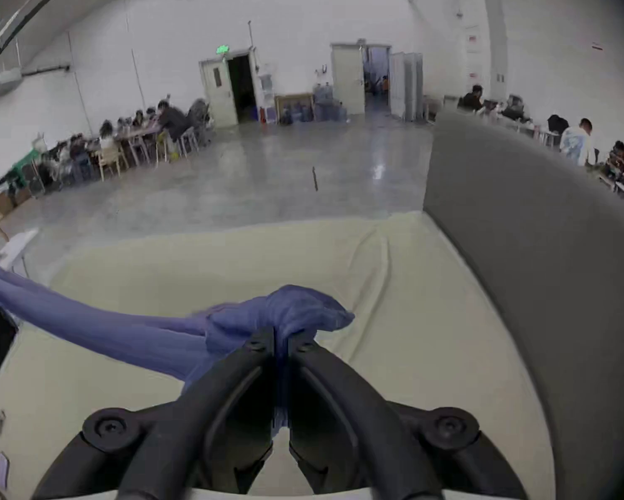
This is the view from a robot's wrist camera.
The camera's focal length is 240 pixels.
Check whether the distance from the camera to pixel column 267, row 185 is below 1 m.
=> Nope.
How far from the camera would you say pixel column 320, row 224 is (metres)?
=> 1.02 m.
Which is further off, pixel column 249, row 192 or pixel column 298, row 158?
=> Pixel column 298, row 158.
What distance separates pixel column 370, row 127 from the camera (metres)?
=> 4.81 m.
Work out how far pixel column 339, row 84 is from the camera's viewpoint. Give it in metres.
=> 5.46 m.
How far away from the viewer does pixel column 132, row 157 sit (metres)?
=> 4.12 m.
I need the actual distance from pixel column 320, row 224 to pixel column 267, row 185, not the on-screen one. Give it in metres.
=> 1.77 m.
